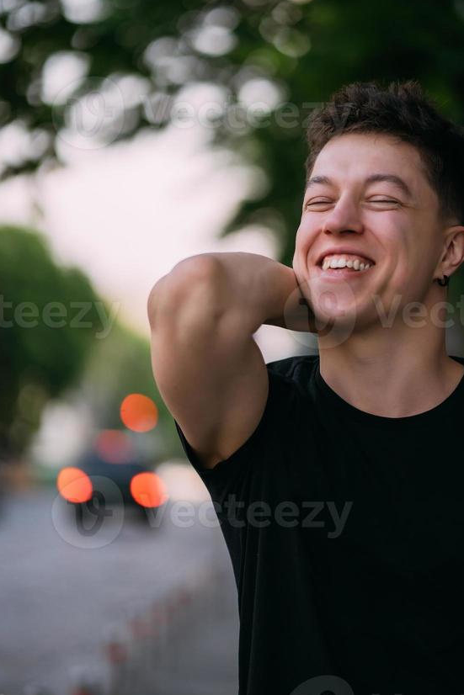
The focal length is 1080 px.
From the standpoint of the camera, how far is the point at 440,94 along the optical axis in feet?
19.0

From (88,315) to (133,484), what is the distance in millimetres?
5269

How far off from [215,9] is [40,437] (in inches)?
1754

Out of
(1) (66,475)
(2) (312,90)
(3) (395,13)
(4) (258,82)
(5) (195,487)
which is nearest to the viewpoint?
(3) (395,13)

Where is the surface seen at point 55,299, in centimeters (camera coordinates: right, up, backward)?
(-845, 228, -5180)

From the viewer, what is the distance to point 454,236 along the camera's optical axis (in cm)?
249

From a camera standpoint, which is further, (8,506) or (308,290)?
(8,506)

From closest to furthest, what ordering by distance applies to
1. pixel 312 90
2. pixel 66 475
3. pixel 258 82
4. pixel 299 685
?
pixel 299 685, pixel 312 90, pixel 258 82, pixel 66 475

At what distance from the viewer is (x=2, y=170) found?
582cm

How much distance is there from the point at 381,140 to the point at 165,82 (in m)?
4.64

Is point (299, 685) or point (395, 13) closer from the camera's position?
point (299, 685)

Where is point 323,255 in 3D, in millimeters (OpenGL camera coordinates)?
(196, 197, -2303)

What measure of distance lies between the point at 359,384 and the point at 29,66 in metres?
3.84

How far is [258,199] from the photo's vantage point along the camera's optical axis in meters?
10.2

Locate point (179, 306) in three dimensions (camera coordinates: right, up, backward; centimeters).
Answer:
(-10, 8, -205)

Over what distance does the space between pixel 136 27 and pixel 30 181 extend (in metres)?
1.02

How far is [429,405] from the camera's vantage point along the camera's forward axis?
7.75 ft

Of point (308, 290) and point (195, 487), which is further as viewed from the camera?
point (195, 487)

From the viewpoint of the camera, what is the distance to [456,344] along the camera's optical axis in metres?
13.9

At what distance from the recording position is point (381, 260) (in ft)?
7.56

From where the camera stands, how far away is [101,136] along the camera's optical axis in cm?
673

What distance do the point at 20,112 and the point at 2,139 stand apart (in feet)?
0.56

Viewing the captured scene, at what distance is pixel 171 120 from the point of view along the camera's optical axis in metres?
7.08
